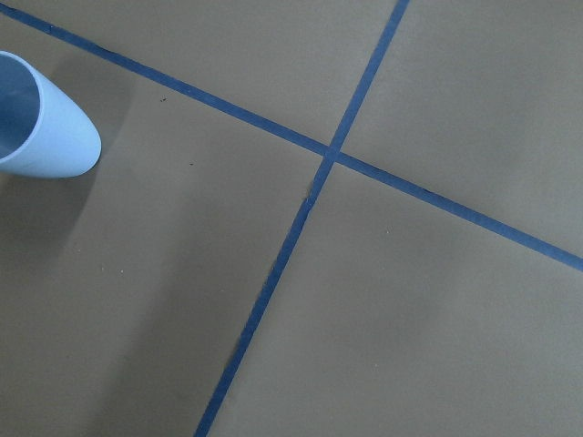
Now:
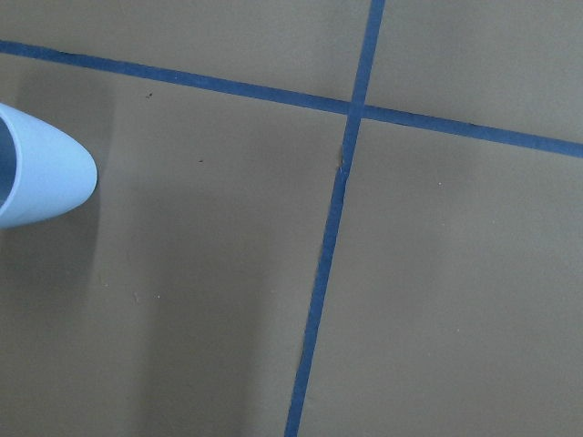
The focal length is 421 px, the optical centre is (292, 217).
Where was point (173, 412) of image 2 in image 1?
[104, 380]
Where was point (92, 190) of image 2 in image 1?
[91, 166]
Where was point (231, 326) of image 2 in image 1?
[178, 313]
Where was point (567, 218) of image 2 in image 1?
[489, 289]
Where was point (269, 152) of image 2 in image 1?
[250, 171]
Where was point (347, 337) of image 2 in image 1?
[277, 348]
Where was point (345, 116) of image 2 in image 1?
[321, 157]
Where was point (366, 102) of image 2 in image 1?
[342, 150]
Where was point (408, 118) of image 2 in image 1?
[373, 171]
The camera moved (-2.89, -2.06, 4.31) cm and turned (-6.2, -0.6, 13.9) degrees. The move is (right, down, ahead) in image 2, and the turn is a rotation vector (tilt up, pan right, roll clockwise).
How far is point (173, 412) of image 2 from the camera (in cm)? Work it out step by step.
In image 1: (104, 380)
Lens distortion: small
Without the rotation = (104, 380) rotated by (6.2, 0.6, -13.9) degrees = (154, 367)
Parallax in y = 367 - 412 = -45 px
Pixels from centre = 367 - 217 = 150 px
Depth = (focal length * move down - pixels from centre * move ahead) / parallax = (421 * (-2.06) - 150 * 4.31) / (-45) = (-867.26 - 646.5) / (-45) = -1513.76 / (-45) = 33.6 cm
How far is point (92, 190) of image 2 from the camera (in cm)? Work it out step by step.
In image 1: (91, 166)
Lens distortion: small
Without the rotation = (91, 166) rotated by (6.2, 0.6, -13.9) degrees = (82, 170)
Parallax in y = 170 - 190 = -20 px
Pixels from centre = 170 - 217 = -47 px
Depth = (focal length * move down - pixels from centre * move ahead) / parallax = (421 * (-2.06) - (-47) * 4.31) / (-20) = (-867.26 - (-202.57)) / (-20) = -664.69 / (-20) = 33.2 cm
